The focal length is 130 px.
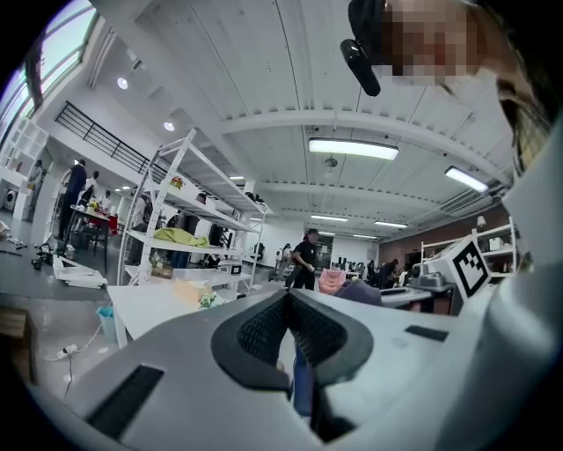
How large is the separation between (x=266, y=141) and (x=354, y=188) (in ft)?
7.33

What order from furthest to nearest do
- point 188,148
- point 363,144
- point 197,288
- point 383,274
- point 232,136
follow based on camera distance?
point 383,274
point 232,136
point 363,144
point 188,148
point 197,288

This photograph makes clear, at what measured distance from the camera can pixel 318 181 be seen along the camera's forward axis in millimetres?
2996

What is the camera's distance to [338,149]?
1516 mm

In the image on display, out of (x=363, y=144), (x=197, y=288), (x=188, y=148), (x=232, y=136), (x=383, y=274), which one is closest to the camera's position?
(x=197, y=288)

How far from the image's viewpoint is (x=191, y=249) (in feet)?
3.61

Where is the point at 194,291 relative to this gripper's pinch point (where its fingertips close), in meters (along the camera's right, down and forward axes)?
(-0.509, 0.326, 0.518)

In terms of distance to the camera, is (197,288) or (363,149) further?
(363,149)

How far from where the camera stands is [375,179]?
94.42 inches

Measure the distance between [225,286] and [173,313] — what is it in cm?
228.8

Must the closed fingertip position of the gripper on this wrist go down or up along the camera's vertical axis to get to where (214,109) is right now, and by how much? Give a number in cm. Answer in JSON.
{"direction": "up", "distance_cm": 174.3}

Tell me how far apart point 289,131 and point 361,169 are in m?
1.54

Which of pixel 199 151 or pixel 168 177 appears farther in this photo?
pixel 199 151

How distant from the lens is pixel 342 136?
1.67 metres

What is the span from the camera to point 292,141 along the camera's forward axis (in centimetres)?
196.2

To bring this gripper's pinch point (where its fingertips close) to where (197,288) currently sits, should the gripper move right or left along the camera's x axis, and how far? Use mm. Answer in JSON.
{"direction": "left", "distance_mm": 496}

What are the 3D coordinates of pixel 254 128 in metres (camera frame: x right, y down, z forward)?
(-0.400, -1.354, 1.612)

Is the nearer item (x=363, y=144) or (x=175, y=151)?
(x=175, y=151)

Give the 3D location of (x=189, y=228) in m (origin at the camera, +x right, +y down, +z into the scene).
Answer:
(-1.605, 0.072, 2.010)

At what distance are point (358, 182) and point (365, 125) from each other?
1.63 meters

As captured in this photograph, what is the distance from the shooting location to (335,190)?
3040 millimetres

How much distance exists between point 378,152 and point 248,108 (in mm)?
1832

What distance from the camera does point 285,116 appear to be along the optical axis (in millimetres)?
1430

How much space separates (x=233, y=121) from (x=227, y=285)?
2.94 m

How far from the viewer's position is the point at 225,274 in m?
1.90

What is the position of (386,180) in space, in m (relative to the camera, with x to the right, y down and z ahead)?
(2.178, -0.933, 2.314)

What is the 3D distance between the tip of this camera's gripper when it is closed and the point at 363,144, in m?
1.86
